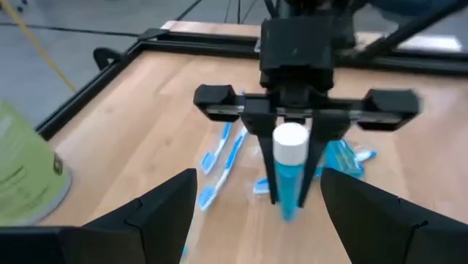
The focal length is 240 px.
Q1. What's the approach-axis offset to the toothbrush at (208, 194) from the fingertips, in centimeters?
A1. 16.0

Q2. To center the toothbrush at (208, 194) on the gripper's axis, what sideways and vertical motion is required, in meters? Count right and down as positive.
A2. [-0.045, 0.119]

